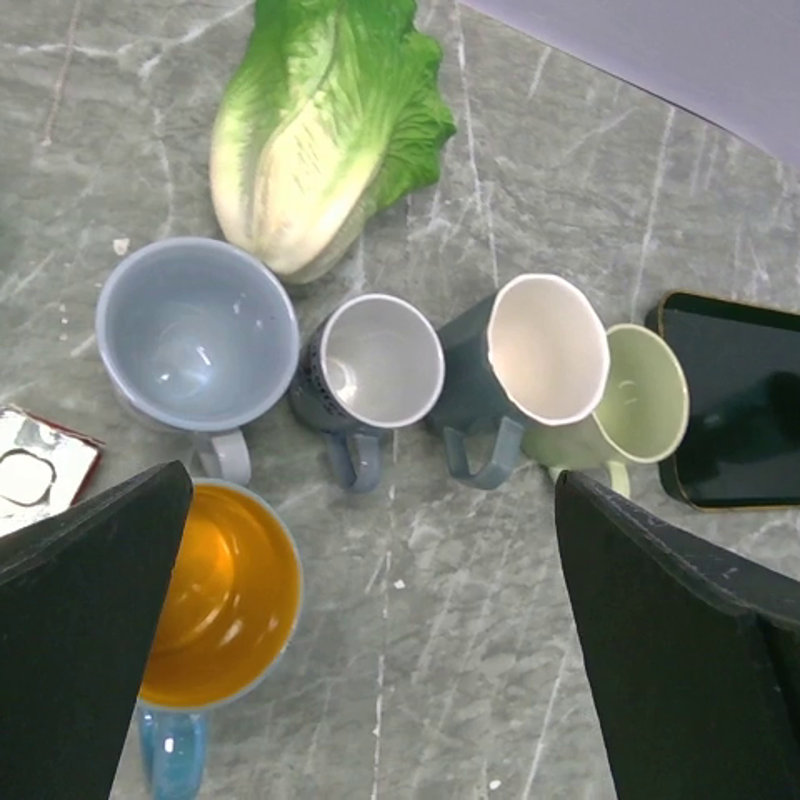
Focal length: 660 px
How far forward of the tool tip is the orange-lined mug, along the tool axis? Round it.
Answer: 3 centimeters.
What lateral offset separates the orange-lined mug from the gripper's fingertips? Round it.
Answer: Left: 6 centimeters.
how far is the handle at 172,734 off the gripper centerline, left or right? Round it.
Answer: Left: 8 centimeters.
Range to the handle at 172,734? Round it.
Answer: 24 centimeters.
